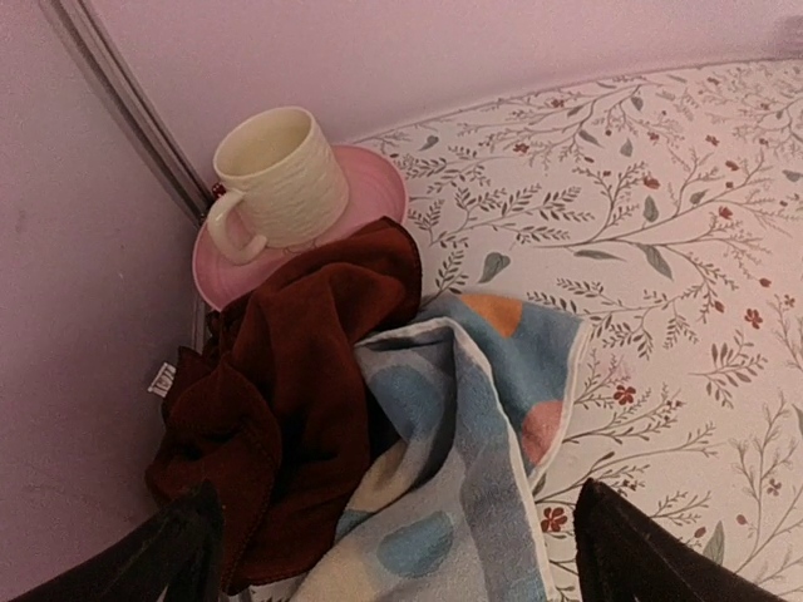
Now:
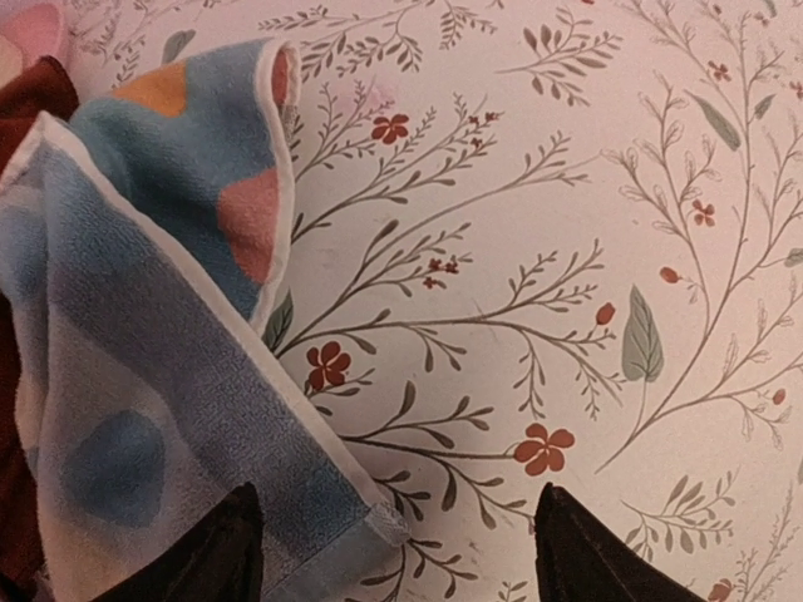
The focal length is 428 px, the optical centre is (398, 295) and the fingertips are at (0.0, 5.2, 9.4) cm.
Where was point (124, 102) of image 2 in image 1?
[473, 311]
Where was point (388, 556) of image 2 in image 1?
out of view
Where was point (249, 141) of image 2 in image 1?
[551, 378]
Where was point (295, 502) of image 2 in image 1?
[512, 588]
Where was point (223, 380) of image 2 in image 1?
[507, 512]
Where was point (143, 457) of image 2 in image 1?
[432, 537]
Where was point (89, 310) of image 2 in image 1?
[471, 455]
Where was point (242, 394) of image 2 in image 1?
[513, 522]
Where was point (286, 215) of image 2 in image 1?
[562, 432]
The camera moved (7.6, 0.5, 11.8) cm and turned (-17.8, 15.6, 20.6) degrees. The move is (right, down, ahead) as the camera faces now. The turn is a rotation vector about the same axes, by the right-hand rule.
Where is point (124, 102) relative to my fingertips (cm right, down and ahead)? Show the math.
Same point in image 1: (473, 311)
Lens distortion: too large to triangulate
Depth by eye ≈ 13.1 cm
Right of the camera ≈ -10.6 cm
Down from the camera ≈ -7.5 cm
From the fingertips = (right, down, depth) − fingertips = (-10.6, -7.5, 13.1) − (0.0, 5.2, 9.4) = (-10.6, -12.7, 3.7) cm
Between the fingers? no
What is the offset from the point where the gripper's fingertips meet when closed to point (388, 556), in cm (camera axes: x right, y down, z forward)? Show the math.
Same point in image 1: out of view, so can't triangulate
Depth by eye ≈ 12.3 cm
Right of the camera ≈ -0.3 cm
Down from the camera ≈ 8.6 cm
From the fingertips = (right, down, depth) − fingertips = (-0.3, 8.6, 12.3) − (0.0, 5.2, 9.4) = (-0.3, 3.4, 2.9) cm
Between the fingers? no
